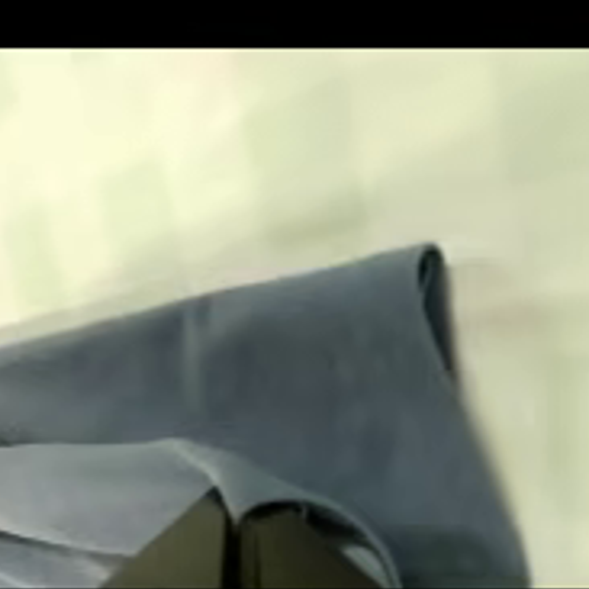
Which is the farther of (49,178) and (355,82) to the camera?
(49,178)

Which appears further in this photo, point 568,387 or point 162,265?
point 162,265

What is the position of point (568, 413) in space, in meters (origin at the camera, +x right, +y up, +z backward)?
(0.069, -0.030, -0.192)

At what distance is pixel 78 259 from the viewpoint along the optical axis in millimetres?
316

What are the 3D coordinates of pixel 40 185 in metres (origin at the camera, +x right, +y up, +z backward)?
(-0.112, 0.049, -0.323)

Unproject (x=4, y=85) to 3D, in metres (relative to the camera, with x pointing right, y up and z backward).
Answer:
(-0.128, 0.092, -0.326)

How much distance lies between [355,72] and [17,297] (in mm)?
218

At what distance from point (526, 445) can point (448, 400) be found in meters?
0.023

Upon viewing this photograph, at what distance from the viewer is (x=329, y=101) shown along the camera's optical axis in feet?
0.724

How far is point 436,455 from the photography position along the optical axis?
0.210 meters

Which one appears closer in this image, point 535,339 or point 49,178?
point 535,339

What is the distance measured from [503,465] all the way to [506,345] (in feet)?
0.110

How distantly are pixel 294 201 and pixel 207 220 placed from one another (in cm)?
4.1

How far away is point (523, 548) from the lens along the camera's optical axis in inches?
8.04

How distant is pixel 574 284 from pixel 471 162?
0.040 m

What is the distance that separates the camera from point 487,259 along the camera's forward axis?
199 mm

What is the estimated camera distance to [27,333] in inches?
13.89

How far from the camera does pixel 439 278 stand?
0.208 metres

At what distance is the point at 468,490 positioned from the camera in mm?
208

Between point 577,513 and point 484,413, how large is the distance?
0.111 feet

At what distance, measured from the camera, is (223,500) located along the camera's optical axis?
17.5 cm
